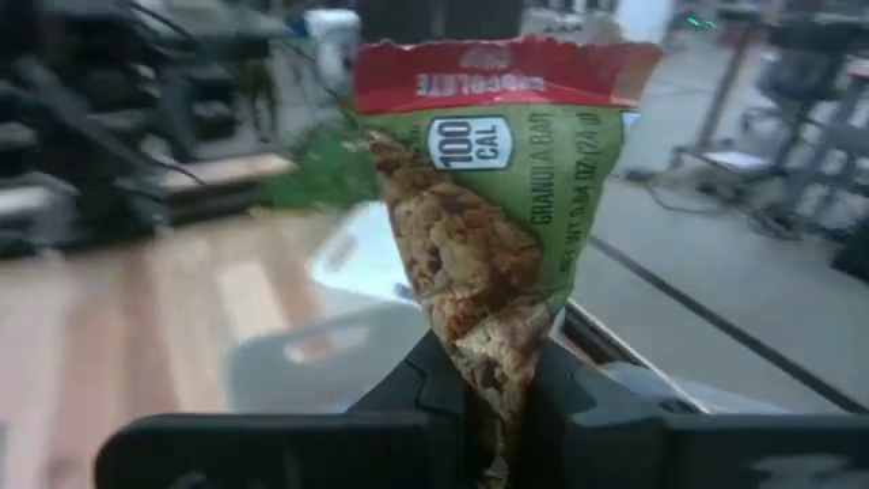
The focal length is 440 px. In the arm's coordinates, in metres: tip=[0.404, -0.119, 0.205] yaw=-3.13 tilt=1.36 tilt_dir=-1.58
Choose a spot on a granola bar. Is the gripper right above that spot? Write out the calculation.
Granola bar: at (492, 258)
Going straight down, the gripper lands at: (479, 321)
Gap right in the picture ≈ -0.004 m
Gap up in the picture ≈ -0.019 m, after correcting for the viewing angle (in raw pixels, the point is above the landing spot)
Picture right, in the arm's axes = (cos(yaw), sin(yaw)) = (cos(-3.13), sin(-3.13)) = (-1.000, -0.012)
Picture up, in the arm's axes = (-sin(yaw), cos(yaw)) = (0.012, -1.000)
Move = gap right × picture right + gap up × picture up = -0.004 × (-1.000, -0.012) + (-0.019) × (0.012, -1.000) = (0.004, 0.019) m
Target = tip + move = (0.404, -0.119) + (0.004, 0.019) = (0.408, -0.100) m
Distance to move = √(0.004² + 0.019²) = 0.019 m
Lined up (within 0.02 m)? 0.019 < 0.02, so yes
